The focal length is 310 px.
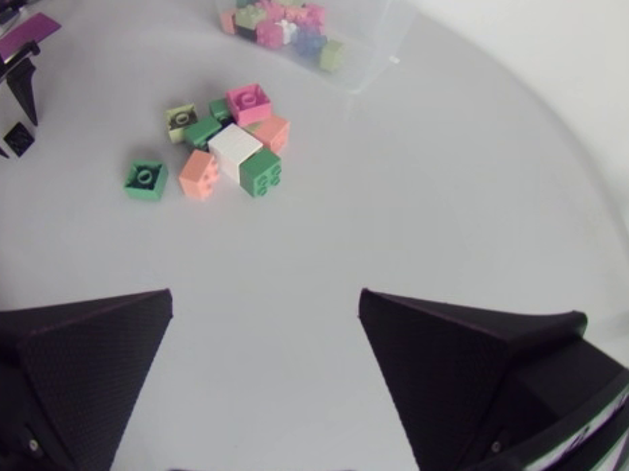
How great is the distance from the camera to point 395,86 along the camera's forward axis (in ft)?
1.216

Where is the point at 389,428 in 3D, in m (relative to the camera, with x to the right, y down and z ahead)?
(0.068, 0.159, 0.212)

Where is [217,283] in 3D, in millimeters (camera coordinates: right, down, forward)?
(-77, 39, 234)

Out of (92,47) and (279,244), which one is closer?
(279,244)

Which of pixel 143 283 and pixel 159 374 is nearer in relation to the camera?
pixel 159 374

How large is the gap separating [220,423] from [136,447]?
0.246 ft

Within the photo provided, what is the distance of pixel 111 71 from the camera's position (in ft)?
1.009

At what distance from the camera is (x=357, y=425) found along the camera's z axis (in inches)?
8.25

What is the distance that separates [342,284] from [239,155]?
140mm

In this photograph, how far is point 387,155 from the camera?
1.040 ft

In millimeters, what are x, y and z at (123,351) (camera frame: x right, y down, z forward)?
(-48, 31, 63)

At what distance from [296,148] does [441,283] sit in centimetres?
19.2

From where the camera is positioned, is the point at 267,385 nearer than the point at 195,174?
Yes

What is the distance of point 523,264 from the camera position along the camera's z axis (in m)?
0.298

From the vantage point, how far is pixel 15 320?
1.38 inches

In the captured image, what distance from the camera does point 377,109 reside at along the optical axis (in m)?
0.344

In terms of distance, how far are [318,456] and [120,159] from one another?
0.330m

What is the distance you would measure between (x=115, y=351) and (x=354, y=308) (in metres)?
0.206

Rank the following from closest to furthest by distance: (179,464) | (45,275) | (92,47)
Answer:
(179,464) → (45,275) → (92,47)

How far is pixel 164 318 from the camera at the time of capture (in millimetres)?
92

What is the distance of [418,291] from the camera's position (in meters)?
0.263

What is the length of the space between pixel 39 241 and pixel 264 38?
368 millimetres

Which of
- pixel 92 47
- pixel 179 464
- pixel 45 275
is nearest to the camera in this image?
pixel 179 464
